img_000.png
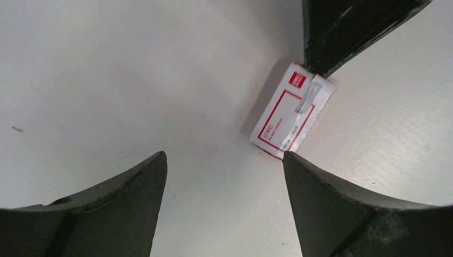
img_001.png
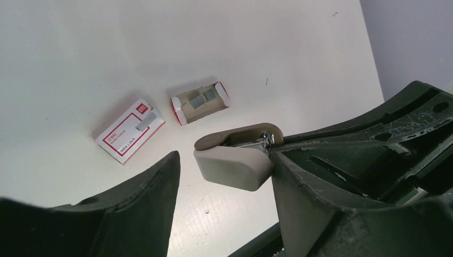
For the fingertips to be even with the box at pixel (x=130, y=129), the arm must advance 3.0 in.
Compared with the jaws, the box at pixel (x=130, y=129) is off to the left.
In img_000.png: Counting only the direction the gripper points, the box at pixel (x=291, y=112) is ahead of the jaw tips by 1.6 in.
